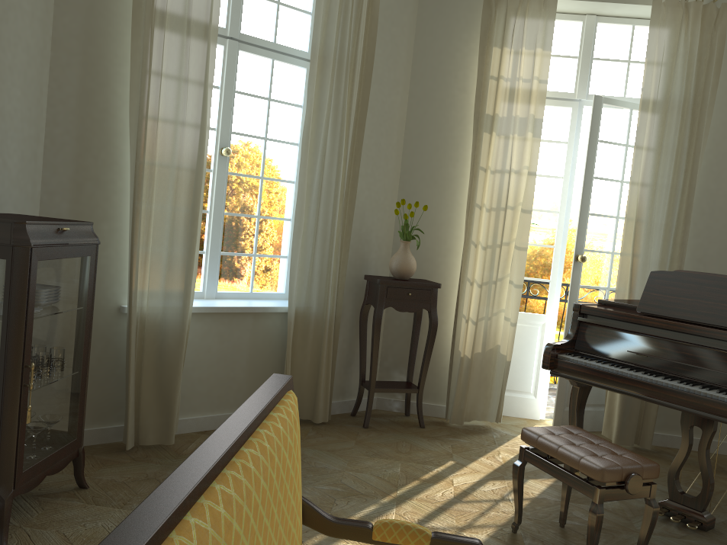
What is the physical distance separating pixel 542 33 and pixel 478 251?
5.68 ft

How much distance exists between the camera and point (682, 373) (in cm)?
370

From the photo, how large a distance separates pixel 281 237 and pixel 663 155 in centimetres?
295

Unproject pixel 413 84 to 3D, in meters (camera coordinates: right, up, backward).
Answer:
(0.40, 1.51, -5.41)

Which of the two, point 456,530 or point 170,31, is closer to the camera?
point 456,530

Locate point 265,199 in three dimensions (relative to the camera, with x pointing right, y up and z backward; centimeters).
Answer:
(-74, 55, -506)

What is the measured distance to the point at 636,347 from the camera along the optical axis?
3.92 m

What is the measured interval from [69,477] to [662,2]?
202 inches

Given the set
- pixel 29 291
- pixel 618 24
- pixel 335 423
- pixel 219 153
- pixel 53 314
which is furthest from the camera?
pixel 618 24

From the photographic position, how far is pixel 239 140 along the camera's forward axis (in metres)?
4.87

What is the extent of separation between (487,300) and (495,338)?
0.33 metres

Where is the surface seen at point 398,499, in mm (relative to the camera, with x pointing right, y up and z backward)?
(196, -1271, -3796)

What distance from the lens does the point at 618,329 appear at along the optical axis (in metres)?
4.02

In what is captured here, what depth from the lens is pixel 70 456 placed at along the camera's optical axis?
335 cm

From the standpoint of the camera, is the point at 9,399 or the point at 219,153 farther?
the point at 219,153

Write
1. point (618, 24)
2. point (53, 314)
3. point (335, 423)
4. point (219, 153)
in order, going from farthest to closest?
point (618, 24) > point (335, 423) > point (219, 153) > point (53, 314)

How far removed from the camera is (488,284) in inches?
208

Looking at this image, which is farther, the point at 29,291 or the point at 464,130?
the point at 464,130

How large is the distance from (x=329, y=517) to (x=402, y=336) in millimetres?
3723

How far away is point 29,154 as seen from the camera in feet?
11.9

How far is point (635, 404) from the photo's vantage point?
5.23 meters

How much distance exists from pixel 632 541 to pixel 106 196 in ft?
11.5

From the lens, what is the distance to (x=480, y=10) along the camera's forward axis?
5319 mm
